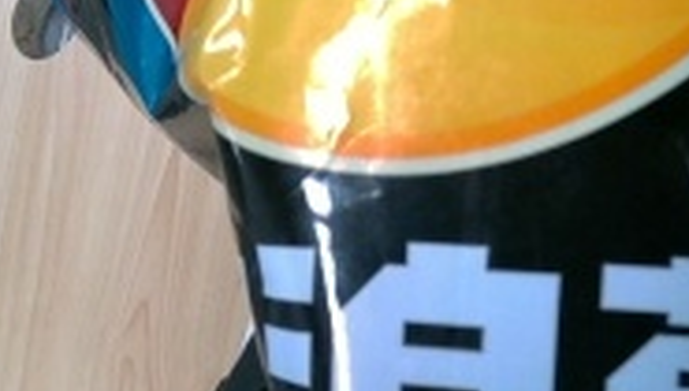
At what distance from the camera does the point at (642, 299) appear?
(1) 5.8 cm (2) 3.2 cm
1
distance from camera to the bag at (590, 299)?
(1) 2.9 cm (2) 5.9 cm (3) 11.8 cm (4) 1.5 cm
2
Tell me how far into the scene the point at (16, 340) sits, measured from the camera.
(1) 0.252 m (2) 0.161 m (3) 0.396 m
3
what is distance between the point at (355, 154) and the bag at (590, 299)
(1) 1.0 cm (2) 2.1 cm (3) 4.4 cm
2
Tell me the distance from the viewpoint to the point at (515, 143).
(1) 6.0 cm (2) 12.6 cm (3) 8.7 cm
1
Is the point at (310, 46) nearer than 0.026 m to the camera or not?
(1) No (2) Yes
1
